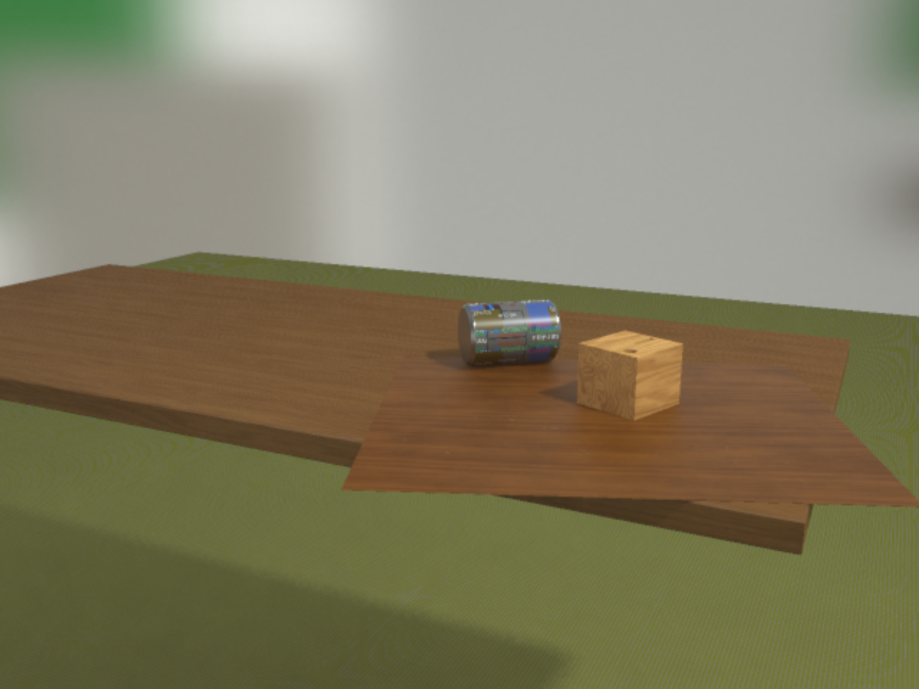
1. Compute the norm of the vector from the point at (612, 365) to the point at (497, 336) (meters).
0.182
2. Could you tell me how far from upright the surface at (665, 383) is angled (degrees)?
0
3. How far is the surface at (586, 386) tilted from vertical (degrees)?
0
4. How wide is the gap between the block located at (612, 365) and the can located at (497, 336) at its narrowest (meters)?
0.100
